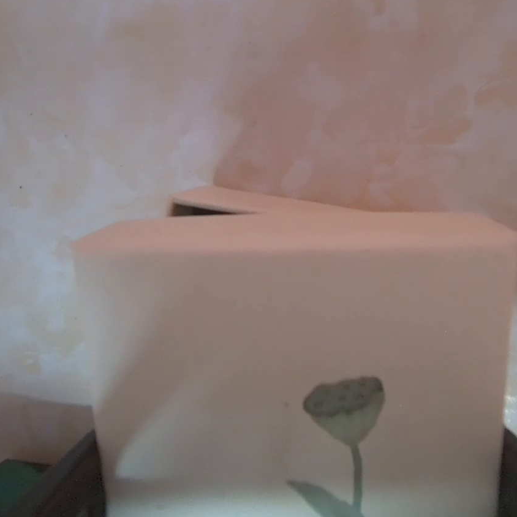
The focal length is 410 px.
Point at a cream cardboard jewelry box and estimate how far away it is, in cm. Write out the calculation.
Position in the image: (305, 476)
Edges: (94, 406), (502, 406)
Apparent size = 502 - 94 = 408 px
Actual size ≈ 7.5 cm
Distance = focal length * actual size / apparent size = 410 * 7.5 / 408 = 7.5 cm
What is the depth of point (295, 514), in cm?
7.9
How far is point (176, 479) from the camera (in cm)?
7.8
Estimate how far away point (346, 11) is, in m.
0.129
